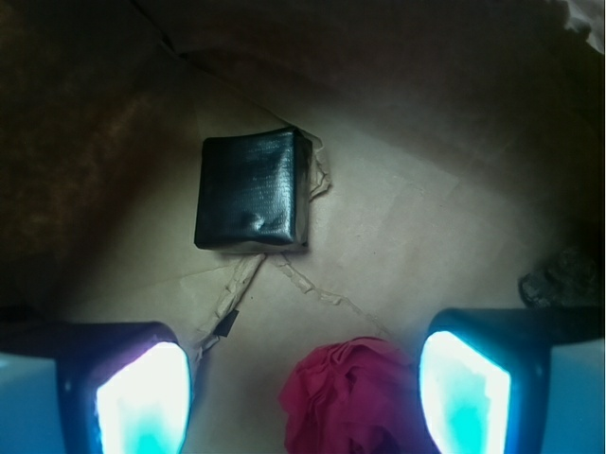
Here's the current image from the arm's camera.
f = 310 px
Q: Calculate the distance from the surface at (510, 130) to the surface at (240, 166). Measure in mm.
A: Roughly 104 millimetres.
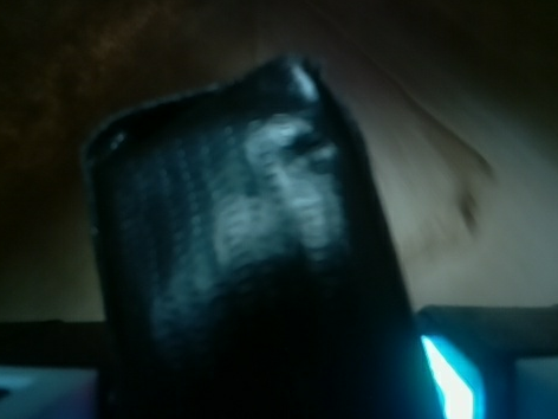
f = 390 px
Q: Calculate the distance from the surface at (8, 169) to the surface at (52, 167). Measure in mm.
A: Roughly 12 millimetres.
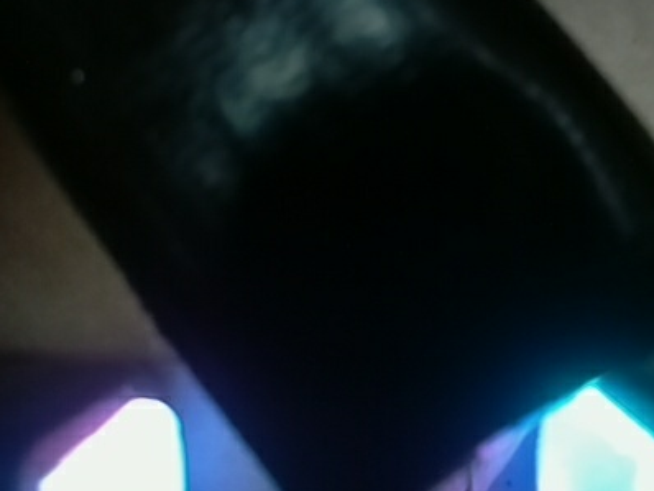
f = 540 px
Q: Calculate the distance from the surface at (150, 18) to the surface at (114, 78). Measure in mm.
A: Roughly 9 millimetres.
